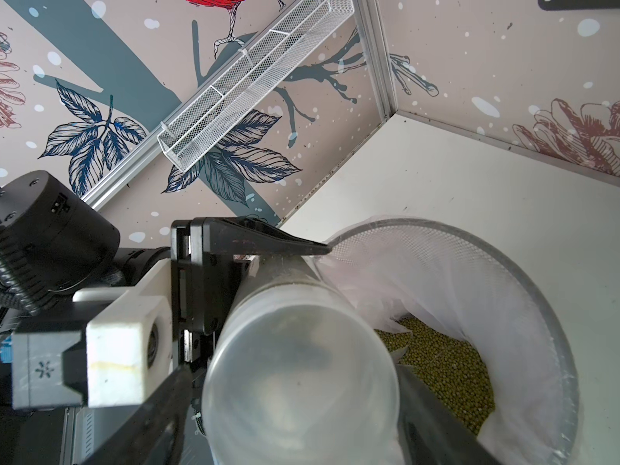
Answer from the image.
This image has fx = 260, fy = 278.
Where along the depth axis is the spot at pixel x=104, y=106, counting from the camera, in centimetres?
Around 45.0cm.
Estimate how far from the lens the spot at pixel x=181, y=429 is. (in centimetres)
It's about 8.8cm away.
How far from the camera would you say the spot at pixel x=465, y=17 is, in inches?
20.0in.
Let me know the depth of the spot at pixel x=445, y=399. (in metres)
Around 0.397m.
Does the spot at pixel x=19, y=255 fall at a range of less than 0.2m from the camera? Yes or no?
yes
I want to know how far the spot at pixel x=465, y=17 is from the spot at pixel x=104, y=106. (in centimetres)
~69.0cm
